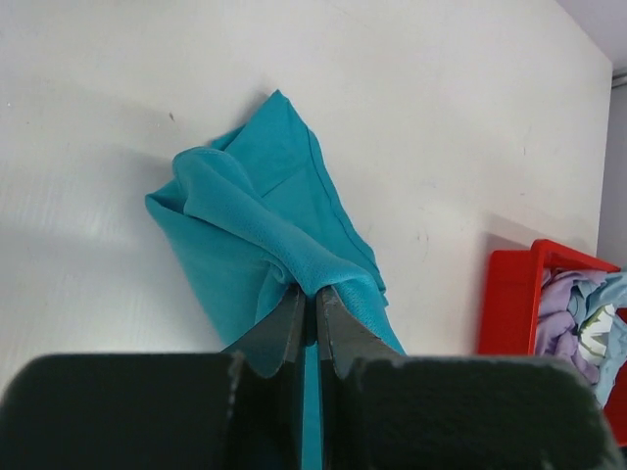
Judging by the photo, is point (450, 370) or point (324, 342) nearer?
point (450, 370)

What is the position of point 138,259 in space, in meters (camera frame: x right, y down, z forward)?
(-0.136, 0.014, 0.293)

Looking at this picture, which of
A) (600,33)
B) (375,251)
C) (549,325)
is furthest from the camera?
(600,33)

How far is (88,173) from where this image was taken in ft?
0.900

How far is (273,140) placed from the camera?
347mm

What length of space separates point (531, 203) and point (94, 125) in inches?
23.08

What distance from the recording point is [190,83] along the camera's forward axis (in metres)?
0.312

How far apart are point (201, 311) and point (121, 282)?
66mm

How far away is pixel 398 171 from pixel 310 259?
32.3cm

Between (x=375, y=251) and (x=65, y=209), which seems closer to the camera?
(x=65, y=209)

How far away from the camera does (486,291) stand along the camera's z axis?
20.91 inches

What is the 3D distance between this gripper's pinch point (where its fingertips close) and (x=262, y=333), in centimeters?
6.1

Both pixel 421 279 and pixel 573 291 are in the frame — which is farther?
pixel 573 291

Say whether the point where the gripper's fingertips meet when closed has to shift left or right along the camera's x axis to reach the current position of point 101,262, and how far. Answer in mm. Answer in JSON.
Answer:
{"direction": "left", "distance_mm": 155}

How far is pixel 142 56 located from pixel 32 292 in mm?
189

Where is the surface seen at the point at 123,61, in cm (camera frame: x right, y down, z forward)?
(-14.4, -13.5, 28.6)

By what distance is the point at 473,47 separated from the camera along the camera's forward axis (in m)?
0.510

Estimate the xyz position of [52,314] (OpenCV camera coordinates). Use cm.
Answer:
(-18.3, 5.1, 26.3)

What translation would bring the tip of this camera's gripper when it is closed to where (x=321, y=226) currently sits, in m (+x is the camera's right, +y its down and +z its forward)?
(0.007, -0.031, 0.227)

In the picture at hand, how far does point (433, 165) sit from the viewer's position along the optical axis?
0.469m

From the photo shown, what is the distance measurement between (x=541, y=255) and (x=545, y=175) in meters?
0.209

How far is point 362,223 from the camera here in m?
0.410

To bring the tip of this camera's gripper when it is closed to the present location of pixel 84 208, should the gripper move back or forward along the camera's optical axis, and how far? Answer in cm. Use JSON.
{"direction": "forward", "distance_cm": 12.4}

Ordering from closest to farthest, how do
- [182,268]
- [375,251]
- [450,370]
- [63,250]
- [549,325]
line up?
[450,370] → [63,250] → [182,268] → [375,251] → [549,325]

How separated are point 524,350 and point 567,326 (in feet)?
0.553

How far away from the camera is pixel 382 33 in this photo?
1.389ft

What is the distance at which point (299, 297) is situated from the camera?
0.120 m
